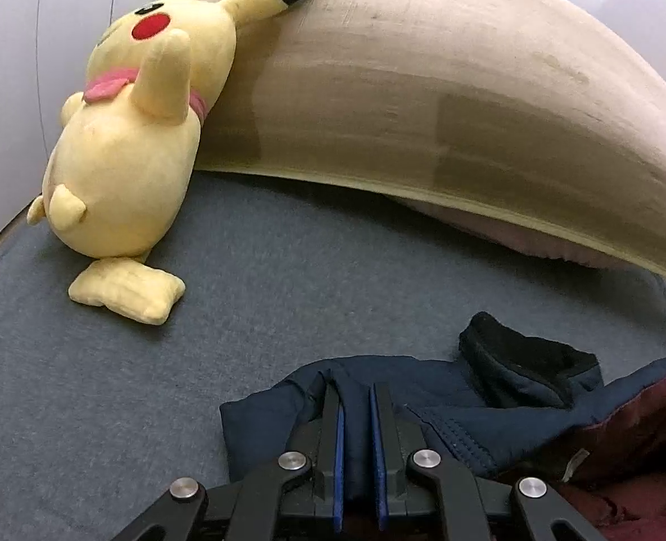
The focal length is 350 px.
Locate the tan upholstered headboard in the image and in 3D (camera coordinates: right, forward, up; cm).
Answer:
(438,86), at (10.3, 30.6, 19.1)

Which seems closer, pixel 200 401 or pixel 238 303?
pixel 200 401

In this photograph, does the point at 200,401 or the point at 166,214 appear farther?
the point at 166,214

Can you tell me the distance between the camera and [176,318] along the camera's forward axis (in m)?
0.276

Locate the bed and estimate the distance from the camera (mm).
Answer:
[71,396], 199 mm

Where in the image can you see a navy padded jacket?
(465, 417)

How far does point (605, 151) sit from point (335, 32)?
33.6cm

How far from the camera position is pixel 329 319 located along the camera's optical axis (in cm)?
31.5

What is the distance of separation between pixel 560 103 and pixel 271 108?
0.320m

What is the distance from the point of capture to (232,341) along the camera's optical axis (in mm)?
273

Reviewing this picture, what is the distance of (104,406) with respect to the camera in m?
0.203

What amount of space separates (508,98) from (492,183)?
104 mm

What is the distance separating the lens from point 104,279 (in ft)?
0.835

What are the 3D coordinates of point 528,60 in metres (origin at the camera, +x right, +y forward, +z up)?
(0.215, 0.294, 0.247)

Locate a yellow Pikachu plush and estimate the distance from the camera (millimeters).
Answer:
(127, 142), 232 millimeters

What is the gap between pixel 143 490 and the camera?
169 millimetres

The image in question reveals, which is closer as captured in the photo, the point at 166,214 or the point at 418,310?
the point at 166,214

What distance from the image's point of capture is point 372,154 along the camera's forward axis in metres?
0.356

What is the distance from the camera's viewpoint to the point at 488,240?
1.474 ft

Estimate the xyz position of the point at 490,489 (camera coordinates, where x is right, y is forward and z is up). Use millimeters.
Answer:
(39, 66, -53)

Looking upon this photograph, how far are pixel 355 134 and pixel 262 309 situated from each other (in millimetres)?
201
